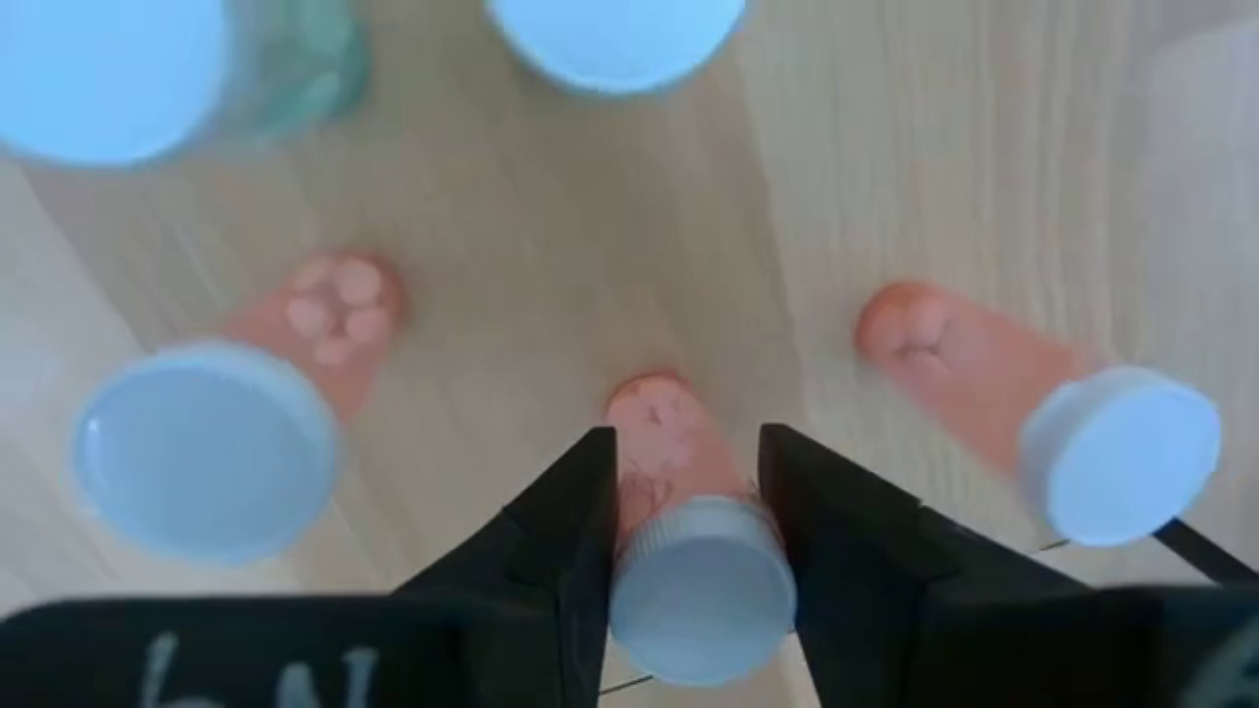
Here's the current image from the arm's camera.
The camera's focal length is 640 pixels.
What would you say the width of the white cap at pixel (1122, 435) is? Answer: 2.4 cm.
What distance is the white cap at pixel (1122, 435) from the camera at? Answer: 8.4 cm.
